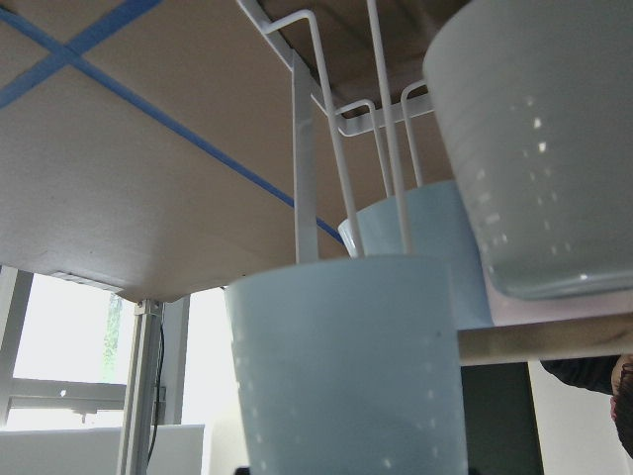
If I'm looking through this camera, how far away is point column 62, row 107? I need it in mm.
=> 297 millimetres.
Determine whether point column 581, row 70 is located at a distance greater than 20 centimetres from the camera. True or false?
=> False.
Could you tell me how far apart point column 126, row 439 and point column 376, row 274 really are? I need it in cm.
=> Around 67.7 centimetres.
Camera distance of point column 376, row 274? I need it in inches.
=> I'd estimate 4.0 inches.
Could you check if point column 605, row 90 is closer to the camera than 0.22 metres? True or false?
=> True.
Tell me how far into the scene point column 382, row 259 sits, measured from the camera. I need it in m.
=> Its depth is about 0.102 metres.
